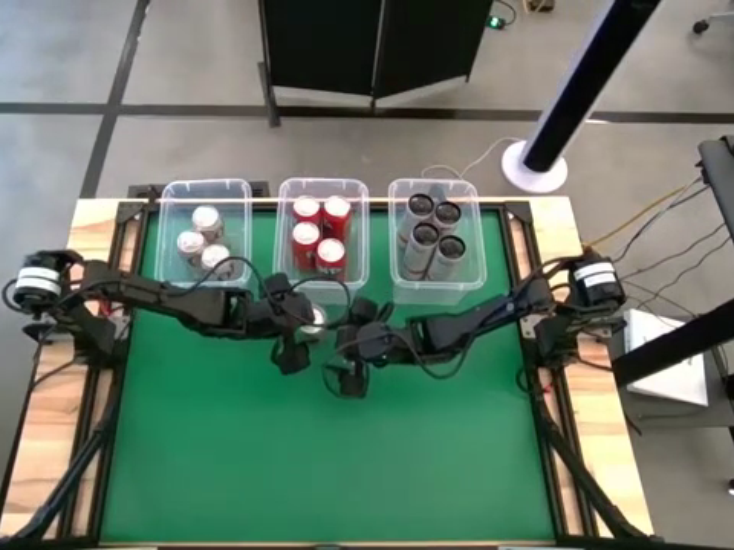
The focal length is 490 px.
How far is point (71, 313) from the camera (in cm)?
77.2
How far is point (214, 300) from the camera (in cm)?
77.5
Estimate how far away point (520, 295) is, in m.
0.705
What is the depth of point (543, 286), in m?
0.685
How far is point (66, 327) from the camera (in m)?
0.823
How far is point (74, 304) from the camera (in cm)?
68.9
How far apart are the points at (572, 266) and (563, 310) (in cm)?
7.4
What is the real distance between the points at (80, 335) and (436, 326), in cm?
61.7
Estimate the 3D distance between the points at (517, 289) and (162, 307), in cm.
52.3
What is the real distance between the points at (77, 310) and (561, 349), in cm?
84.6
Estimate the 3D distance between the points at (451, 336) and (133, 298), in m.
0.491
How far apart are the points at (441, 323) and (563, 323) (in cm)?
21.3
